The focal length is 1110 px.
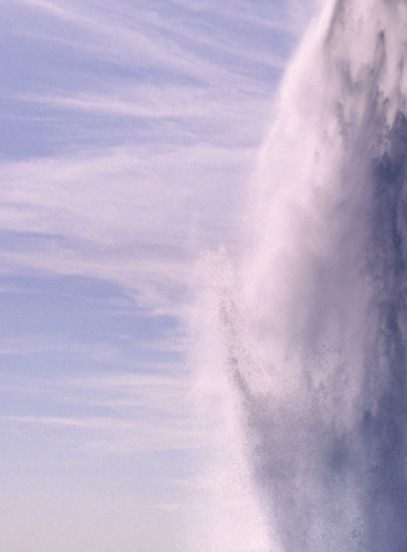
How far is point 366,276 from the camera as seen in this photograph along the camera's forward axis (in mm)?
34935

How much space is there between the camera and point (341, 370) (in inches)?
1332

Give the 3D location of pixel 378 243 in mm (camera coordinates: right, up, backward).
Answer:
(5555, 1040, -35232)

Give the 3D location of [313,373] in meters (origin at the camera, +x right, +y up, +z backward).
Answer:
(3.37, -3.00, -34.16)

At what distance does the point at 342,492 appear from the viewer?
104 ft

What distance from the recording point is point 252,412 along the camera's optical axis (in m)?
34.3

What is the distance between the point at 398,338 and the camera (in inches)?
1321

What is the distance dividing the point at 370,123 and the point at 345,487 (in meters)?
12.6

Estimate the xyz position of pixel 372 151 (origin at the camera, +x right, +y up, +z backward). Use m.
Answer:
(5.61, 4.13, -36.73)

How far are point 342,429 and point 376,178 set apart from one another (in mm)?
8758

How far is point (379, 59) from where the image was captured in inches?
1505

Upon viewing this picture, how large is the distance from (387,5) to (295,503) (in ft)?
59.7

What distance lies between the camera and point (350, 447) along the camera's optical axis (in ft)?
105

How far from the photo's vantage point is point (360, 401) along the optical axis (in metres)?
32.7

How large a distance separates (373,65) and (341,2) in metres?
3.29

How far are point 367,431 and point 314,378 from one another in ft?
8.84

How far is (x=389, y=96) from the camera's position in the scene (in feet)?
123
